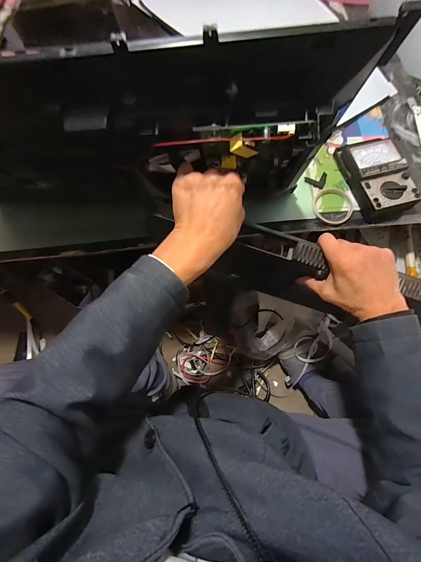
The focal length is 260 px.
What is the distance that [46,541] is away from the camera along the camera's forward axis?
192 mm

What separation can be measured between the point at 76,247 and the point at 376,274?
596 mm

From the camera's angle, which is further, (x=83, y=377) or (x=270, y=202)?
(x=270, y=202)

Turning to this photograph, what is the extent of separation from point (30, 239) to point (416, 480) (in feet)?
2.59

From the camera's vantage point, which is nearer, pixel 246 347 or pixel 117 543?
pixel 117 543

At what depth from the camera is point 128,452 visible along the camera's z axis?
13.39 inches

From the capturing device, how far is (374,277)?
34.3 centimetres

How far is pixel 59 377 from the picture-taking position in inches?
9.64

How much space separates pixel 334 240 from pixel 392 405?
0.711 ft

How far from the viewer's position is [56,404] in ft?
0.77

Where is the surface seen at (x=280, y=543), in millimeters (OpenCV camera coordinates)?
(48, 178, 177)

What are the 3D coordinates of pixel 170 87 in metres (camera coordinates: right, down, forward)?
(-0.044, -0.212, 0.293)

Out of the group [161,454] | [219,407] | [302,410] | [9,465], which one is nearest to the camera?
[9,465]

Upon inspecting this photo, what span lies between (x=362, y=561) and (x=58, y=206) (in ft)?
2.31

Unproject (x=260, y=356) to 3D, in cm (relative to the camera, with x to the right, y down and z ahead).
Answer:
(13.4, 20.2, 71.0)

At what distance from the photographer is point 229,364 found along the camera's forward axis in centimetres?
77.3

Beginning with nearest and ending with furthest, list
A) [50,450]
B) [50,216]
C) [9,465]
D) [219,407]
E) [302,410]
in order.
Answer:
[9,465]
[50,450]
[219,407]
[50,216]
[302,410]

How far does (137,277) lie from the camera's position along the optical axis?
0.941 ft

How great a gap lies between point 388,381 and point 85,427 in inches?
13.78

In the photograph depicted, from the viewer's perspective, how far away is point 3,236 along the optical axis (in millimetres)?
651

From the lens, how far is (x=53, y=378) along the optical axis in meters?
0.24

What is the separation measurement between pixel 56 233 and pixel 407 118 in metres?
0.91

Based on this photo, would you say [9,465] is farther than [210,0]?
No
